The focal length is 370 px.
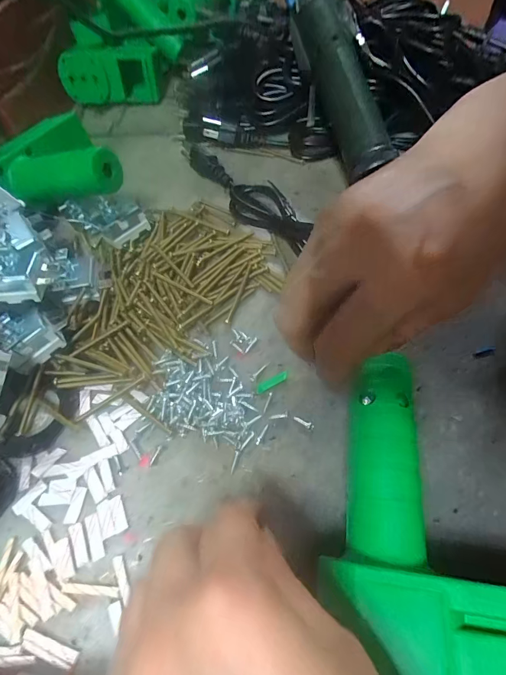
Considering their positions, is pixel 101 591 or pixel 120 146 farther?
pixel 120 146

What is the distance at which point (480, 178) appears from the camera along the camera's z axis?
0.459 ft

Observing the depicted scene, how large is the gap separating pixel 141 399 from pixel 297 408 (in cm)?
10.4

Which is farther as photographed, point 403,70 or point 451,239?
point 403,70

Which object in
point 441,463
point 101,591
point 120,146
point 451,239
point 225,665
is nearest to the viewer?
point 225,665

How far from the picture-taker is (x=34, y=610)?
0.19 meters

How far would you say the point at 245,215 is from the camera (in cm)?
33.5

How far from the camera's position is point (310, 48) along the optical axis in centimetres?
33.9

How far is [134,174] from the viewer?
39.1cm

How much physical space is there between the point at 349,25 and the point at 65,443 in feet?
1.32

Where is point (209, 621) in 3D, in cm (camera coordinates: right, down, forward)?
(-1.1, 6.9, 9.0)

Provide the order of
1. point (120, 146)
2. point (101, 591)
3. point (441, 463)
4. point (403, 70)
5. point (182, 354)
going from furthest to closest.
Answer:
point (120, 146)
point (403, 70)
point (182, 354)
point (441, 463)
point (101, 591)

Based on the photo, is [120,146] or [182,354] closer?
[182,354]

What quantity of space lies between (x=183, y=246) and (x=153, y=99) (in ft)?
0.90

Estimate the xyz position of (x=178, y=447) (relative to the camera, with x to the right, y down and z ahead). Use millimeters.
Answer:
(-47, 69, 233)

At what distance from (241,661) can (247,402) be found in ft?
0.53

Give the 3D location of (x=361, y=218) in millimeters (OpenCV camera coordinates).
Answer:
(40, -44, 137)

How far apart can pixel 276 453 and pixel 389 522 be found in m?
0.08

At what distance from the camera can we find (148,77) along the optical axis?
44.1cm

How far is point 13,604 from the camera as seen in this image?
191 millimetres

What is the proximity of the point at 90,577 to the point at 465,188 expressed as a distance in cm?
25.2

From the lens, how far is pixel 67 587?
0.635 ft

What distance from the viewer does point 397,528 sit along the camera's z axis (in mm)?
157
